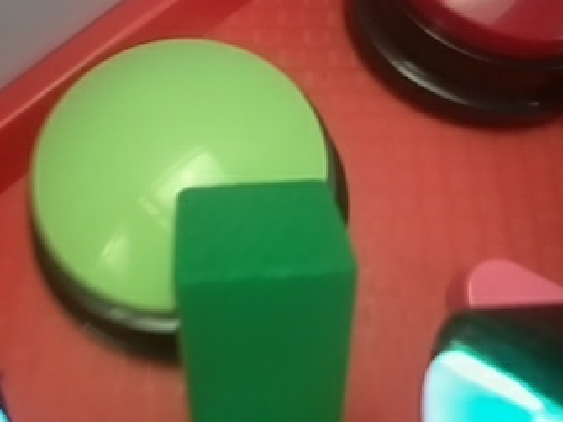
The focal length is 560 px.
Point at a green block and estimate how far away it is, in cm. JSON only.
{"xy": [264, 268], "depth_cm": 9.0}
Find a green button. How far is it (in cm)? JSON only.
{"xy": [172, 116], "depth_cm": 13.5}
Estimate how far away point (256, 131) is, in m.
0.133
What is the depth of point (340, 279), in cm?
8.9
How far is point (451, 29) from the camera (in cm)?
15.2
